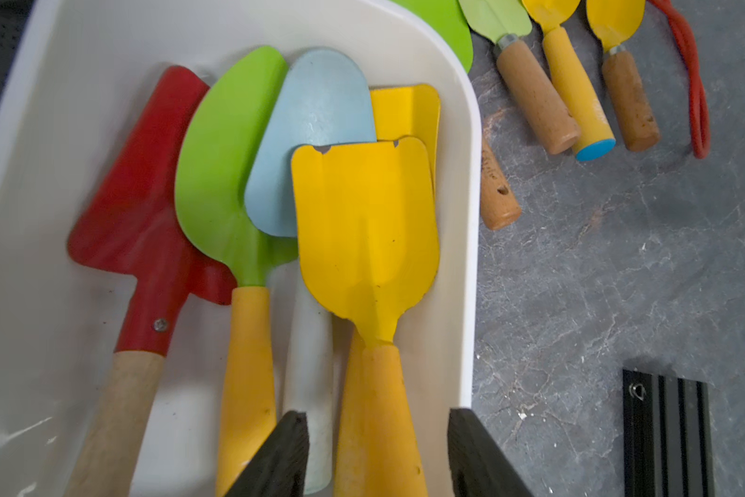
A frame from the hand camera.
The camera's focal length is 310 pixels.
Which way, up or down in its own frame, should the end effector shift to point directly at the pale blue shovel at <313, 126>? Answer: up
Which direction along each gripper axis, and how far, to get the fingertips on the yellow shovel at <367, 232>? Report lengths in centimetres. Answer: left: 0.3, then up: 2.7, then forward: 7.7
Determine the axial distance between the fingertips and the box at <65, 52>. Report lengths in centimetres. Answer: 5.5
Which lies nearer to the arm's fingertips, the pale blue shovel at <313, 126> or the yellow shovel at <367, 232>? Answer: yellow shovel
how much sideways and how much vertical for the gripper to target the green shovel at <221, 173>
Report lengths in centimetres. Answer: left: 7.1, then up: 5.2
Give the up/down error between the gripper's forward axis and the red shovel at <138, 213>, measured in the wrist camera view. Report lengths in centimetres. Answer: up: 4.3
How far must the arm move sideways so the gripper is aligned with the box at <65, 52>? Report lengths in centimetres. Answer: left: 9.9
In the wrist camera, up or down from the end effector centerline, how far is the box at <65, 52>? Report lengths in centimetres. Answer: up: 9.6
